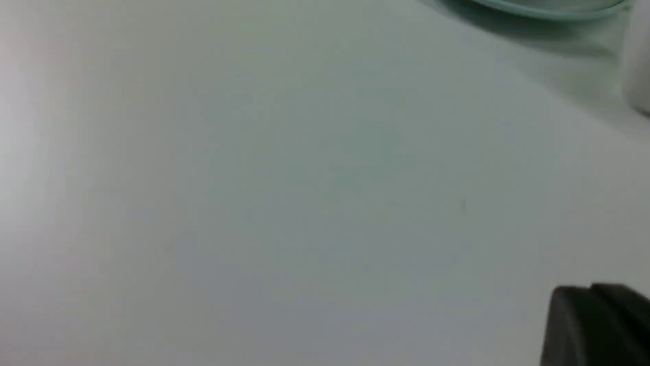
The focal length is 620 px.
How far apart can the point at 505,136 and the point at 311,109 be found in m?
0.11

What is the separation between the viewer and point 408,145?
0.32m

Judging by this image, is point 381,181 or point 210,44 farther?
point 210,44

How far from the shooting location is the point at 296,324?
0.24 m

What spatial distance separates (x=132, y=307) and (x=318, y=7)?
0.794 feet

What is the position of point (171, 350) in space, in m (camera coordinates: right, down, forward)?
(-0.055, 0.060, 0.228)

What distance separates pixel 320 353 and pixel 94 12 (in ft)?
0.81

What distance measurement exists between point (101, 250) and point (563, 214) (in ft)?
0.70

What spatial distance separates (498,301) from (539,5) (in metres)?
0.26

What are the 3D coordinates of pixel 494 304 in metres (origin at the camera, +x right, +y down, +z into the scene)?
(0.072, 0.052, 0.261)

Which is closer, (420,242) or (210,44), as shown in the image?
(420,242)

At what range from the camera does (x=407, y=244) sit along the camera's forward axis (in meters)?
0.28

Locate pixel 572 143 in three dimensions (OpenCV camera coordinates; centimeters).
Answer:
(14.0, -2.2, 34.4)

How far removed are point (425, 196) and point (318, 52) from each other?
0.402 feet

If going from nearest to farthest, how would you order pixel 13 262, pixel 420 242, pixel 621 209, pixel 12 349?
pixel 12 349 → pixel 13 262 → pixel 420 242 → pixel 621 209

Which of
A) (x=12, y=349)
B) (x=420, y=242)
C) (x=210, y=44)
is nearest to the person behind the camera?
(x=12, y=349)

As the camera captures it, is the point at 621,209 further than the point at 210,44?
No

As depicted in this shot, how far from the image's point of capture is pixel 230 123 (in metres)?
0.32

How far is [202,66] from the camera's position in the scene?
0.34 m

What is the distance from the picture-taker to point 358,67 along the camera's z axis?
36.7cm

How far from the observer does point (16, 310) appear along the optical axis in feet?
0.76

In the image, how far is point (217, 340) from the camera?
0.766 ft

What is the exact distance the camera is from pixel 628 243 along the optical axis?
0.30m
